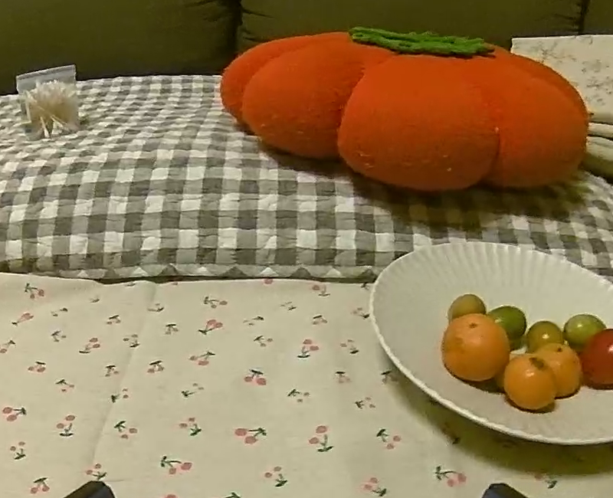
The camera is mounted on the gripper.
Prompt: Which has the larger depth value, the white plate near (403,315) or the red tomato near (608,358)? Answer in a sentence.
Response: Comparing how far the white plate near (403,315) and the red tomato near (608,358) are from the camera, the farther is the white plate.

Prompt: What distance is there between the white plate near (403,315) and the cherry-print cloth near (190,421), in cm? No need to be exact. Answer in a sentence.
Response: The estimated distance from the cherry-print cloth near (190,421) to the white plate near (403,315) is 15 cm.

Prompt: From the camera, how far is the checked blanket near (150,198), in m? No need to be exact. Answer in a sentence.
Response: Relative to the camera, the checked blanket near (150,198) sits at a depth of 0.45 m.

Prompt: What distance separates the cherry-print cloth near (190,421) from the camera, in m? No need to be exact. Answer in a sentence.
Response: From where the picture was taken, the cherry-print cloth near (190,421) is about 0.31 m away.

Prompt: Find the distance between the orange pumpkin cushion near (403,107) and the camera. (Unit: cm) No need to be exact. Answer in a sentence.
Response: Along the camera's viewing axis, the orange pumpkin cushion near (403,107) is 42 cm out.

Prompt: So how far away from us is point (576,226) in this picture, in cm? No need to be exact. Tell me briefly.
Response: The depth of point (576,226) is 47 cm.

